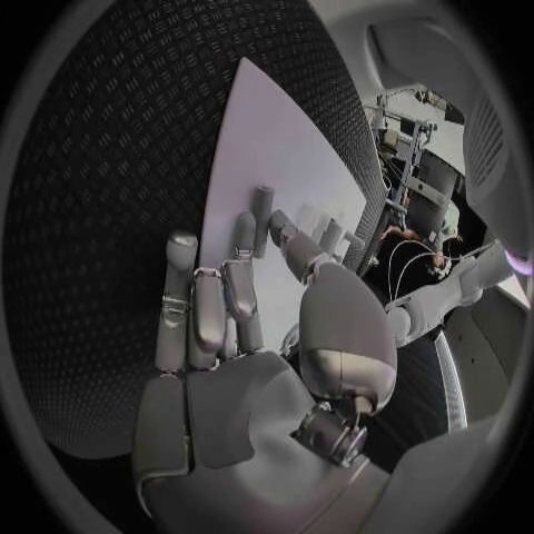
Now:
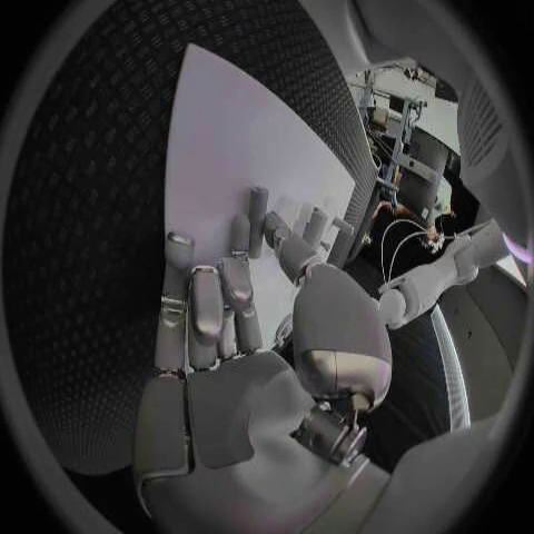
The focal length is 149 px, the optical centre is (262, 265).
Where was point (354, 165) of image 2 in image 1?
[365, 181]
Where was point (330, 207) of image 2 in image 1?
[344, 220]
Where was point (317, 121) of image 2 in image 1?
[333, 135]
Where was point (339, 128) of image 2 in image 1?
[353, 144]
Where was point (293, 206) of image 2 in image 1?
[311, 215]
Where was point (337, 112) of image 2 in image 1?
[351, 129]
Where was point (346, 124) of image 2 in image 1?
[359, 140]
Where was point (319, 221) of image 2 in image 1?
[333, 230]
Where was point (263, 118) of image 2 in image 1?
[287, 127]
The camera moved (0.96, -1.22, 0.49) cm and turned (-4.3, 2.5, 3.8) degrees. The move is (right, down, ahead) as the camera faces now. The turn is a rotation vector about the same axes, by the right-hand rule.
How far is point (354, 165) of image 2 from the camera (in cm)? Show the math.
Match in image 1: (365, 181)
Lens distortion: too large to triangulate
Depth ≈ 26.8 cm
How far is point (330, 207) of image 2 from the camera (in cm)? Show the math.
Match in image 1: (344, 220)
Lens distortion: too large to triangulate
Depth ≈ 23.4 cm
